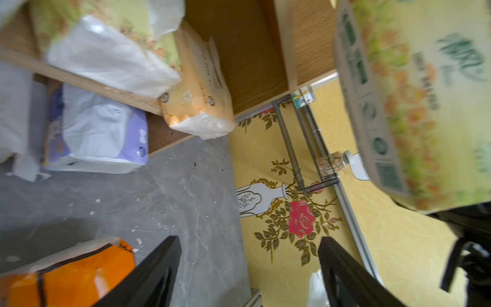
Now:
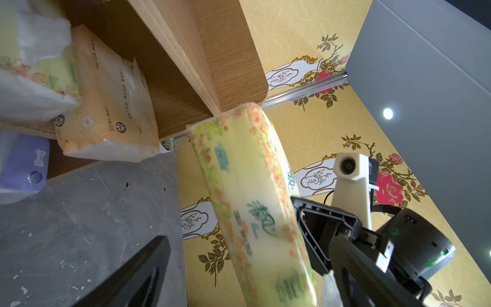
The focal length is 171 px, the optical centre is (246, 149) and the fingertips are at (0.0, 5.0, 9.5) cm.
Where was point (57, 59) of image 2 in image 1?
[169, 36]
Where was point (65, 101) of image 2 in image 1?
[173, 76]
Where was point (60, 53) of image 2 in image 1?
[176, 26]
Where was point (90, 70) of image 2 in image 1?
[184, 49]
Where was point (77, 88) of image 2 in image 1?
[180, 64]
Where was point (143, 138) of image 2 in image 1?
[225, 112]
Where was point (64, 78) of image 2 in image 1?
[174, 53]
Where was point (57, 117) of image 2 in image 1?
[163, 94]
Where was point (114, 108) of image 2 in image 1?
[204, 83]
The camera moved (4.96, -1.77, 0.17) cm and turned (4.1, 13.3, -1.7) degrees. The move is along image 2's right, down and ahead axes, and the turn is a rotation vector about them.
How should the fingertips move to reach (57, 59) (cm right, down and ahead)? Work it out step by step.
In image 1: (169, 36)
Lens distortion: small
Corrected for the turn = (169, 36) rotated by (-4.1, -13.3, 1.7) degrees = (124, 36)
Disparity in x = 124 − 57 = 67 px
Pixels from centre = 124 − 246 = -122 px
Depth = (focal length × move right − pixels from centre × move ahead) ÷ disparity = (171 × 4.96 − (-122) × 0.17) ÷ 67 = (848.16 − (-20.74)) ÷ 67 = 868.9 ÷ 67 = 13.0 cm
Right of the camera ≈ -14.4 cm
Down from the camera ≈ -6.3 cm
From the fingertips = (right, down, depth) − fingertips = (-14.4, -6.3, 13.0) − (0.0, 5.0, 9.5) = (-14.4, -11.3, 3.5) cm
Between the fingers? no
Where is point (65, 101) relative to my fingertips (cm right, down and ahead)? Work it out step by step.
In image 1: (173, 76)
Lens distortion: small
Corrected for the turn = (173, 76) rotated by (-4.1, -13.3, 1.7) degrees = (126, 78)
Disparity in x = 126 − 65 = 61 px
Pixels from centre = 126 − 246 = -120 px
Depth = (focal length × move right − pixels from centre × move ahead) ÷ disparity = (171 × 4.96 − (-120) × 0.17) ÷ 61 = (848.16 − (-20.4)) ÷ 61 = 868.56 ÷ 61 = 14.2 cm
Right of the camera ≈ -15.1 cm
Down from the camera ≈ -3.7 cm
From the fingertips = (right, down, depth) − fingertips = (-15.1, -3.7, 14.2) − (0.0, 5.0, 9.5) = (-15.1, -8.7, 4.7) cm
Between the fingers? no
